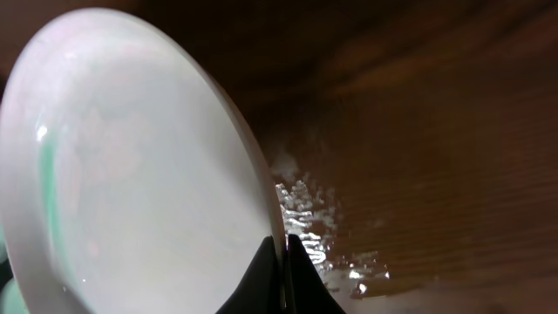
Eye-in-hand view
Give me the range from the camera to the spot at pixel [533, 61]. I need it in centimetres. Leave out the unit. 16.1
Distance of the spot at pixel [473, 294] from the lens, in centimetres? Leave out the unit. 20.5
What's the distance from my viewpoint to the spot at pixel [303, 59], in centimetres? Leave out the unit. 18.3
